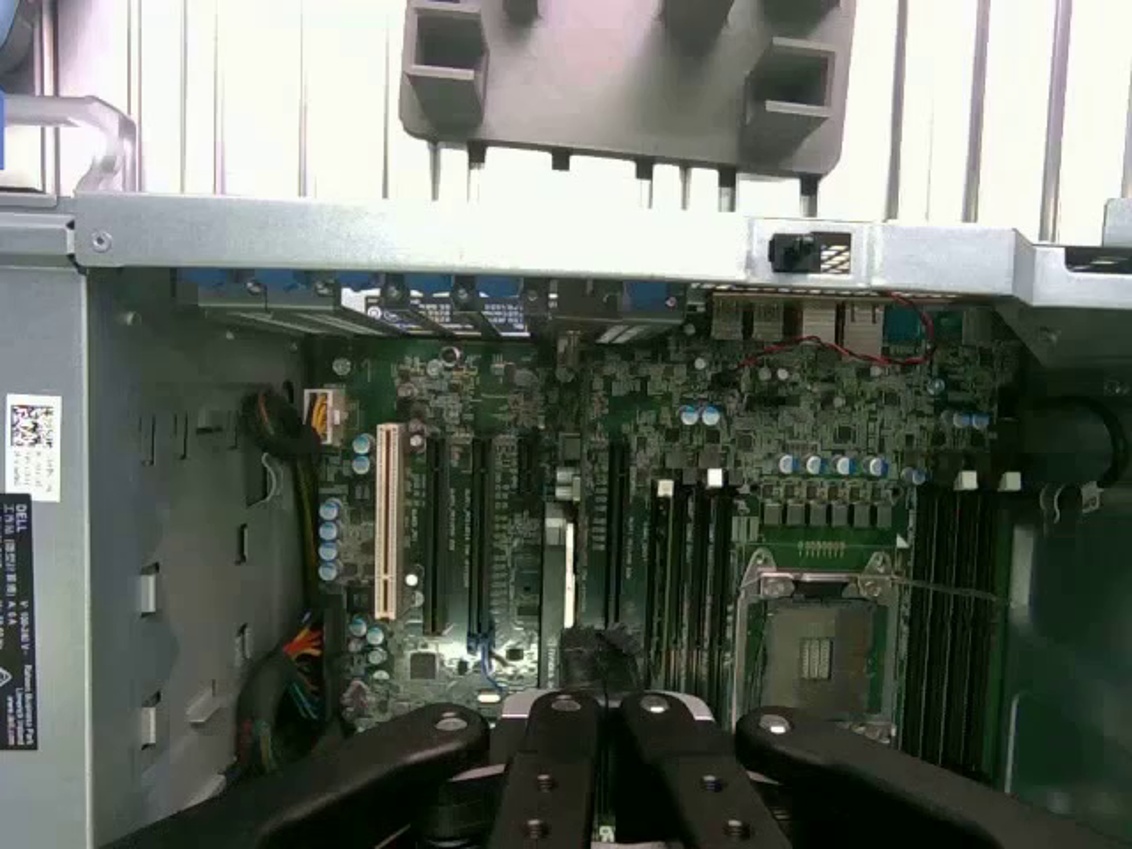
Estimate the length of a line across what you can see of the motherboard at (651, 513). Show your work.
Real size ≈ 29.2 cm
Opposite edges: (321, 505), (968, 522)
Size in the image = sqrt((968 - 321)^2 + (522 - 505)^2) = 647 px
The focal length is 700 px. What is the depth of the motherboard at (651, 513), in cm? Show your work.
Distance = focal length * real size / size in the image = 700 * 29.2 / 647 = 31.6 cm
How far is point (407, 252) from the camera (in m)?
0.161
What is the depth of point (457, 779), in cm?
9.5
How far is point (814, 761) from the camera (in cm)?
9.1
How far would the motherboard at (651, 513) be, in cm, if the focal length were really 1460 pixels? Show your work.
Distance = focal length * real size / size in the image = 1460 * 29.2 / 647 = 65.9 cm
